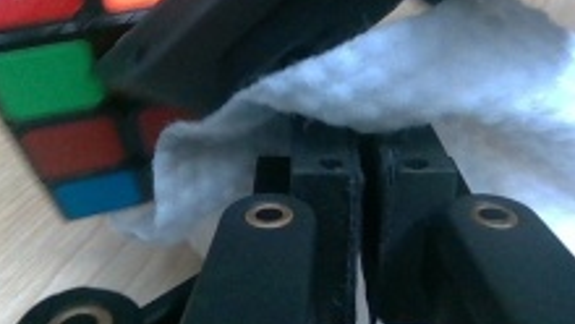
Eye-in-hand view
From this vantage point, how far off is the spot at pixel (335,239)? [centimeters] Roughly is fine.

About 8 cm

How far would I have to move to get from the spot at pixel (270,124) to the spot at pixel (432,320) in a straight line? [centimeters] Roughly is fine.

About 4 cm

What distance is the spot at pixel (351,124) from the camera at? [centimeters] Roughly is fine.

About 8 cm

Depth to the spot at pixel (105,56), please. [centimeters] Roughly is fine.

About 8 cm

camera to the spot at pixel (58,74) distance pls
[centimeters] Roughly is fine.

About 8 cm

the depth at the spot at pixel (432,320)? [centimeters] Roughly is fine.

About 8 cm

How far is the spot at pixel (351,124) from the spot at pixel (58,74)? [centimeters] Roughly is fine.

About 4 cm

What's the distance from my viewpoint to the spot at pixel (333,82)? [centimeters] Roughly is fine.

About 9 cm

